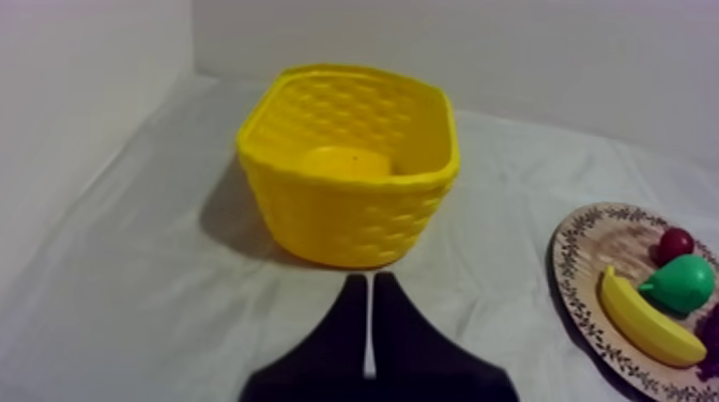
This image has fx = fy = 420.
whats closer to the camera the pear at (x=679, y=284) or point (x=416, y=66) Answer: Looking at the pear at (x=679, y=284) and point (x=416, y=66), the camera sits closer to the pear at (x=679, y=284).
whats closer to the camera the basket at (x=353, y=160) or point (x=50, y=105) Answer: Looking at the basket at (x=353, y=160) and point (x=50, y=105), the camera sits closer to point (x=50, y=105).
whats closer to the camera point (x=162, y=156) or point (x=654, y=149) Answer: Looking at point (x=162, y=156) and point (x=654, y=149), the camera sits closer to point (x=162, y=156).
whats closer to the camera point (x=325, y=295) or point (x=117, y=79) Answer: Looking at point (x=325, y=295) and point (x=117, y=79), the camera sits closer to point (x=325, y=295).
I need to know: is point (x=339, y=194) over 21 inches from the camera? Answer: No
